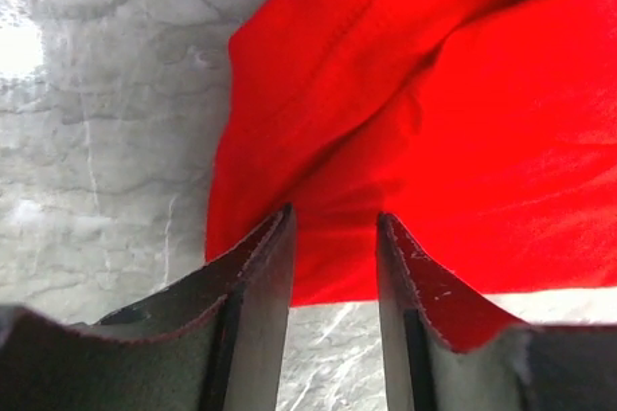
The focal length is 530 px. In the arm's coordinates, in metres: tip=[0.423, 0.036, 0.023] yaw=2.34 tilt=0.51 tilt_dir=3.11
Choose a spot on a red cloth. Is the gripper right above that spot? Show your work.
Red cloth: pixel (523, 55)
Spot straight below the gripper: (323, 203)
Offset right in the image ≈ 0.057 m
Offset up in the image ≈ 0.042 m
Image right, in the arm's axes = (cos(yaw), sin(yaw)) = (cos(2.34), sin(2.34)) = (-0.696, 0.718)
Image up, in the arm's axes = (-sin(yaw), cos(yaw)) = (-0.718, -0.696)
Move = offset right × image right + offset up × image up = 0.057 × (-0.696, 0.718) + 0.042 × (-0.718, -0.696) = (-0.070, 0.012) m
New position = tip + move = (0.423, 0.036) + (-0.070, 0.012) = (0.353, 0.048) m
Distance to move = √((-0.070)² + 0.012²) = 0.071 m
Lined up (within 0.02 m)? 0.071 ≥ 0.02, so no
